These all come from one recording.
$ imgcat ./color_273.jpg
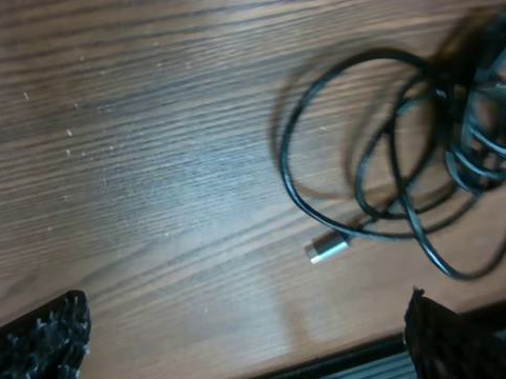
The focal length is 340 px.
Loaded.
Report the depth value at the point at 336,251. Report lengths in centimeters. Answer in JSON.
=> {"answer_cm": 24.7}
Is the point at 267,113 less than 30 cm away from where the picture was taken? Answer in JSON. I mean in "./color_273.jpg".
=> {"answer": true}
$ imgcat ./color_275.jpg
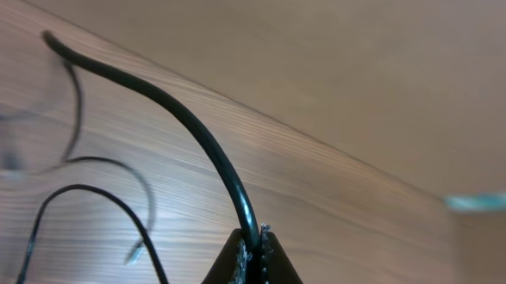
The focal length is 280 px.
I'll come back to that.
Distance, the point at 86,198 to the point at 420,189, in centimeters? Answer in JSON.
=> {"answer_cm": 89.4}
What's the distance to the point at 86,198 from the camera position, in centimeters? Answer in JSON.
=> {"answer_cm": 41.6}
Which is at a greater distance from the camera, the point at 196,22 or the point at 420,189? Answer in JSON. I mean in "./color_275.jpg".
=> {"answer": "point at 420,189"}
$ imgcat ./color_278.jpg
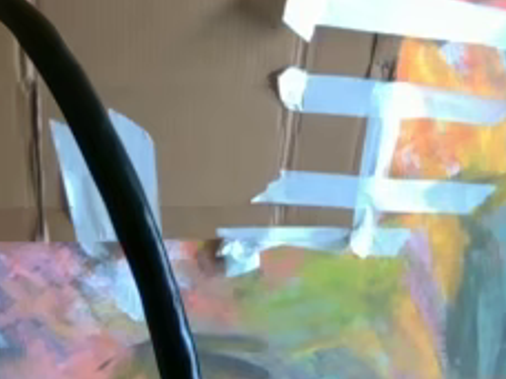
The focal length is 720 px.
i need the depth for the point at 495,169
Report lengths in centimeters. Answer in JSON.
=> {"answer_cm": 98.5}
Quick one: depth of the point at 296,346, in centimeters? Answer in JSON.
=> {"answer_cm": 110.2}
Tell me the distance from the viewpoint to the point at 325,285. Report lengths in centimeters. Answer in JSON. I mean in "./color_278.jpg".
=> {"answer_cm": 104.3}
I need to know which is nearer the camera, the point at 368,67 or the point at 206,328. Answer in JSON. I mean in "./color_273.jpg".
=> {"answer": "point at 368,67"}
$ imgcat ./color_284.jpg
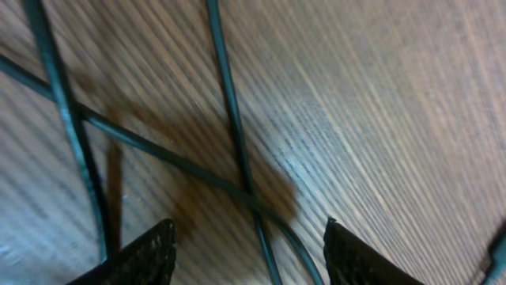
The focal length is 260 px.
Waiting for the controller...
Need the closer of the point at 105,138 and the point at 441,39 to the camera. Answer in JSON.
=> {"answer": "point at 105,138"}
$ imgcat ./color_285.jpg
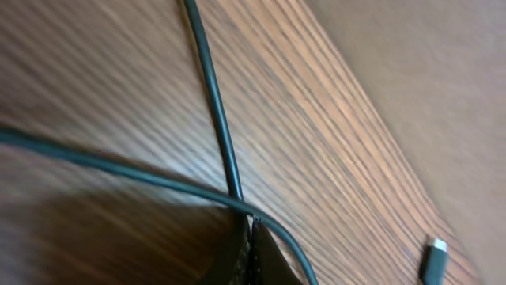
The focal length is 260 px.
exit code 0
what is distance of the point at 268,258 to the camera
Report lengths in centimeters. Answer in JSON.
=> {"answer_cm": 6.4}
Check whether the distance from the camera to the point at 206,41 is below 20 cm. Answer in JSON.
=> {"answer": true}
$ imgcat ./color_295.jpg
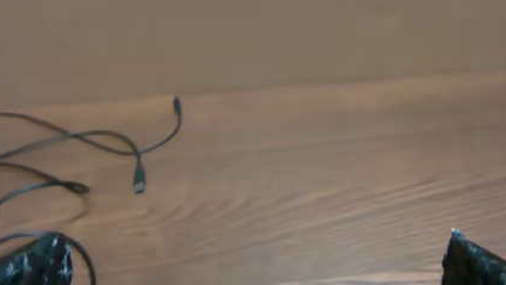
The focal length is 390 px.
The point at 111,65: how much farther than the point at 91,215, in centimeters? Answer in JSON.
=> {"answer_cm": 15.6}
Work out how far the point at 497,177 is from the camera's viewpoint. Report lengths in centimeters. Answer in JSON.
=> {"answer_cm": 50.2}
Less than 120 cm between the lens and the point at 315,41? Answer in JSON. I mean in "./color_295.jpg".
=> {"answer": true}
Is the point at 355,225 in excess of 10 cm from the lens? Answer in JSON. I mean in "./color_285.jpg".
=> {"answer": true}
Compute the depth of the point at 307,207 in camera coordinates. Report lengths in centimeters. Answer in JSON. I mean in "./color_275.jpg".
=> {"answer_cm": 61.9}
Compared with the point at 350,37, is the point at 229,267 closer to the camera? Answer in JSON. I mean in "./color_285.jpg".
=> {"answer": true}
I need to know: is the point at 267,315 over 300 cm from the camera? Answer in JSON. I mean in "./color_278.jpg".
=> {"answer": false}
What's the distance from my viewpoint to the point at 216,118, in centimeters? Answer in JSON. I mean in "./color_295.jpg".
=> {"answer_cm": 61.6}
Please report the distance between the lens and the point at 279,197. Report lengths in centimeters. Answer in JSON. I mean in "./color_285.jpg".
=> {"answer_cm": 11.6}
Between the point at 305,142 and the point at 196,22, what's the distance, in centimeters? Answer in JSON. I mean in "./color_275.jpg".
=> {"answer_cm": 36.8}
